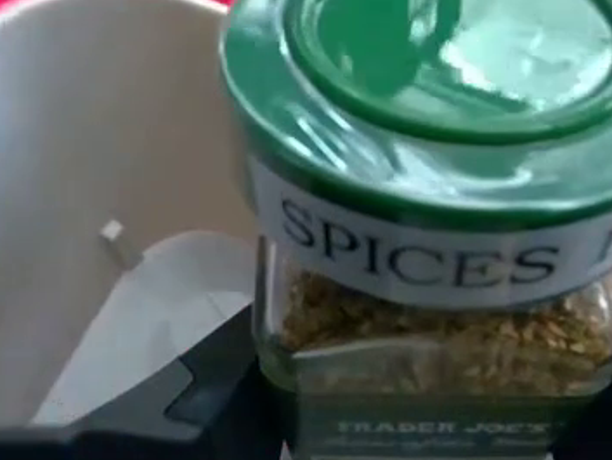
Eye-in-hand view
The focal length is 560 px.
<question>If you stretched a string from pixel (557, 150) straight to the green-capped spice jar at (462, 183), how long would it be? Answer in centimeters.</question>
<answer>1</answer>
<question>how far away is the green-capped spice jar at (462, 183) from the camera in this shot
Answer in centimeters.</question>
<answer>4</answer>
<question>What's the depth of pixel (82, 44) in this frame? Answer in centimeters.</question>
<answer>9</answer>
